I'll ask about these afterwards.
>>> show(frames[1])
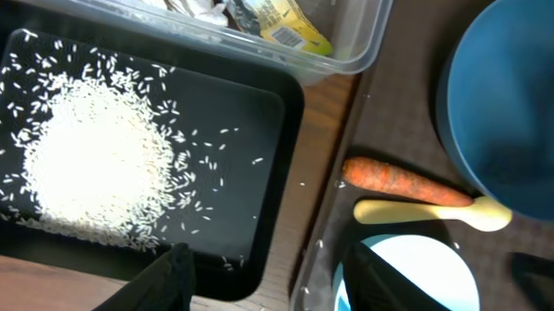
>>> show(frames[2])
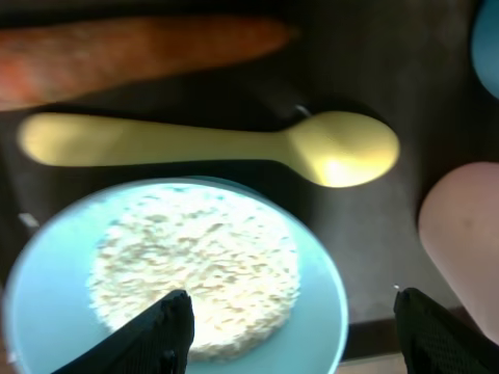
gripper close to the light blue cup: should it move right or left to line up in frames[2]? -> Left.
